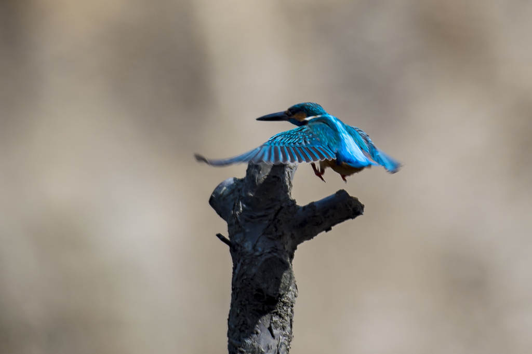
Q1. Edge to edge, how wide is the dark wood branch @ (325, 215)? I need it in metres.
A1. 0.031 metres

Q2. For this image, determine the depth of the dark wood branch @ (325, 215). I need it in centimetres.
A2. 63.5 centimetres

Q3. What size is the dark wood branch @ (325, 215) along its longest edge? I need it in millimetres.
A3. 71 millimetres

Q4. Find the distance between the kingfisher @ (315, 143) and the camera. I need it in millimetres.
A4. 641 millimetres

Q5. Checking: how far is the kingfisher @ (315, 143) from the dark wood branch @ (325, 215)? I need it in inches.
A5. 2.9 inches

